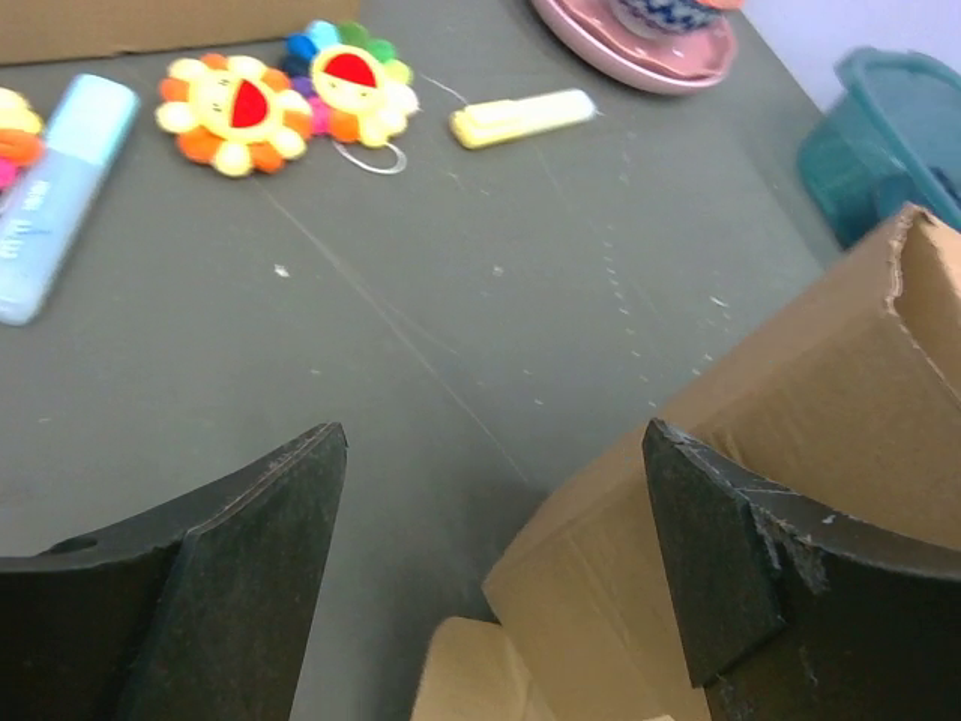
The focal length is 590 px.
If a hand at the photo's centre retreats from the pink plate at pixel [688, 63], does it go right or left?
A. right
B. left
B
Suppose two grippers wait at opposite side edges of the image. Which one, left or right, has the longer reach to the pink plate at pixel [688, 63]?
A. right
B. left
B
